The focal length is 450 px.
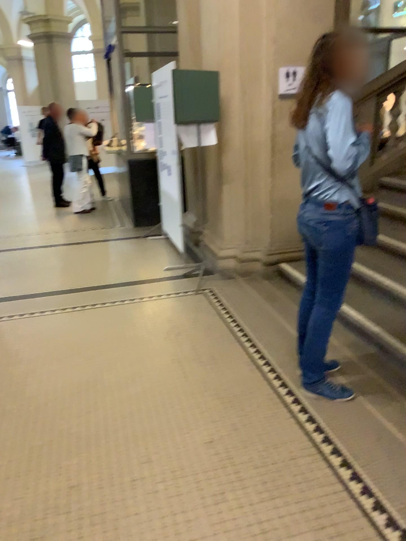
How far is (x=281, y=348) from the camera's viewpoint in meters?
2.94

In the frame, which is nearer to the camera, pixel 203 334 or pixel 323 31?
pixel 203 334

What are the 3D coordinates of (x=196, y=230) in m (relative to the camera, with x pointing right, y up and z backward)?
(-0.08, 0.41, -4.71)

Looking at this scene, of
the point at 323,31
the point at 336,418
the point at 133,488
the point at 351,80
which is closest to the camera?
the point at 133,488

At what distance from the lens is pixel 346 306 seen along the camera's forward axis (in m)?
3.18

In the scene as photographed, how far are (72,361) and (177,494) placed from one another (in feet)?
4.42

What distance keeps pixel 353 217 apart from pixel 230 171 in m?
2.21

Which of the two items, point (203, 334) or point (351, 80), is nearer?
point (351, 80)

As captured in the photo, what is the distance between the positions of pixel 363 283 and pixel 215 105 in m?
1.93

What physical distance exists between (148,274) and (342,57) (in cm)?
283

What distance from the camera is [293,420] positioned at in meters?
2.26

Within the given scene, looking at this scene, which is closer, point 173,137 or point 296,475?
point 296,475

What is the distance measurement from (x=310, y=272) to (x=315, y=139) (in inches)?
26.8

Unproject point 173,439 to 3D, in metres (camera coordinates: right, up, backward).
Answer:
(-0.15, -0.83, -2.15)

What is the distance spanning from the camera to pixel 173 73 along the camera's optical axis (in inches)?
142

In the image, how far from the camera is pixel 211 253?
4.48 metres

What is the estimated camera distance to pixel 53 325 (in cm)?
343

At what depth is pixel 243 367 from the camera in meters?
2.76

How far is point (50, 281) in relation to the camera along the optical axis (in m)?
4.31

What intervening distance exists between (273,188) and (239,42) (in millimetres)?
1263

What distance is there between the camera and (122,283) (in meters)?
4.21

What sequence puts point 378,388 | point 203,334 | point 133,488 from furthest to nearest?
point 203,334 → point 378,388 → point 133,488

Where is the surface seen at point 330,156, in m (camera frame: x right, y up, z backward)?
(0.56, 0.50, -1.97)
